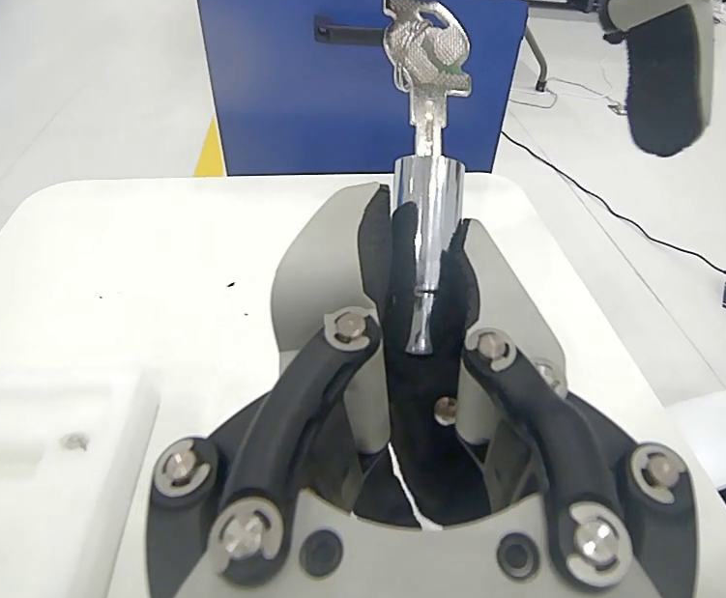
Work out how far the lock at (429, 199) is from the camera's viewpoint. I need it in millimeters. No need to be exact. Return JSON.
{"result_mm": 116}

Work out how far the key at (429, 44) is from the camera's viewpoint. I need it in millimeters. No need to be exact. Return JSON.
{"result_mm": 128}

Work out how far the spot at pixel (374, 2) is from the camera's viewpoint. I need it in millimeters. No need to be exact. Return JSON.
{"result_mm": 514}

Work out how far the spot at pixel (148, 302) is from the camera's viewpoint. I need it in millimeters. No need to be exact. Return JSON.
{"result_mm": 444}

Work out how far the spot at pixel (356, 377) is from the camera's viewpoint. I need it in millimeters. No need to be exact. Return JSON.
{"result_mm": 92}

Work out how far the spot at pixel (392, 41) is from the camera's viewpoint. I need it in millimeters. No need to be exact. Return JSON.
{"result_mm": 132}

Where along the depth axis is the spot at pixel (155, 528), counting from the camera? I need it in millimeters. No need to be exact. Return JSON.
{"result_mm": 70}

